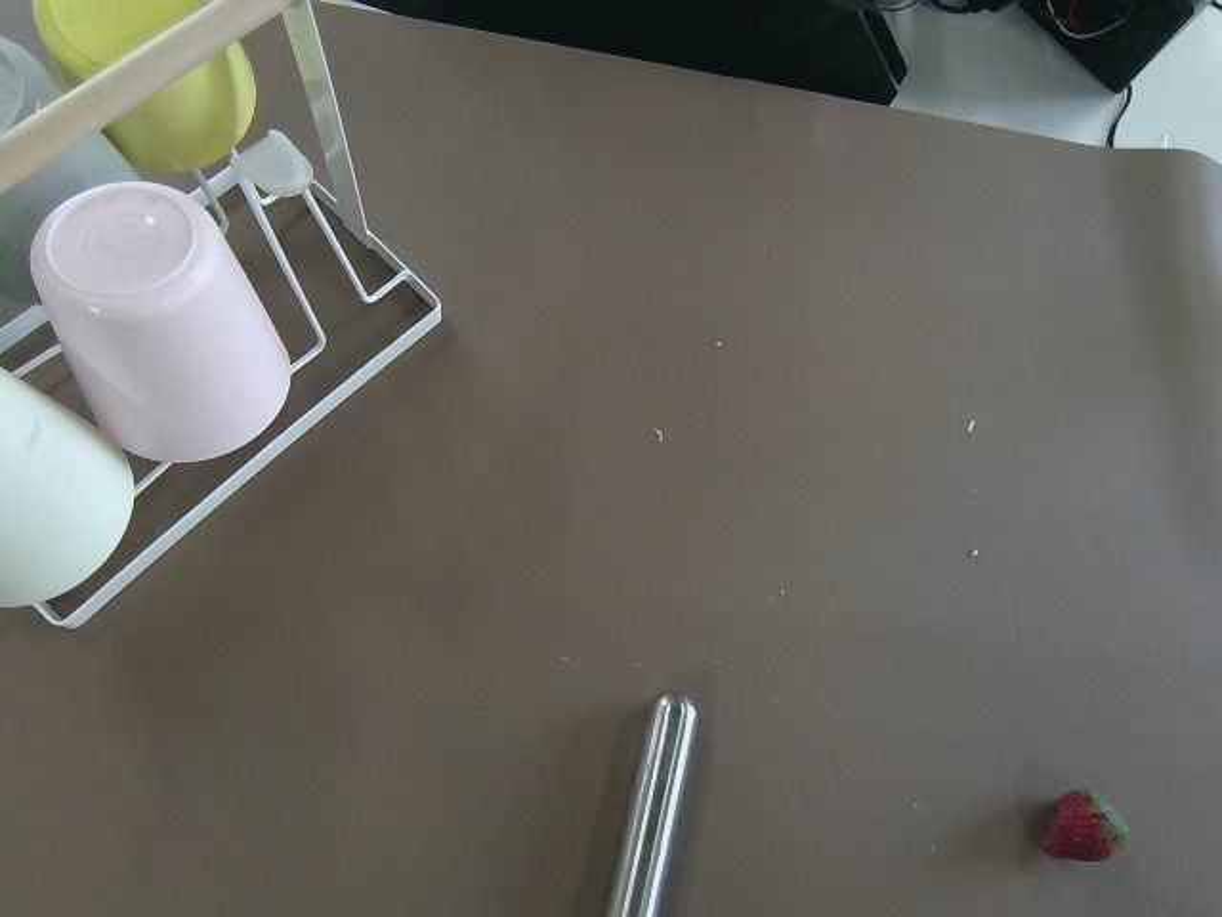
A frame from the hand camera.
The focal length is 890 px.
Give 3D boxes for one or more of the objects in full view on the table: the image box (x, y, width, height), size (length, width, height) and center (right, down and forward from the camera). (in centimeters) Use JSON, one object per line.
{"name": "red strawberry", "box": [1044, 789, 84, 73], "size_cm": [3.0, 2.8, 2.9], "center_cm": [22.2, 17.3, 42.0]}

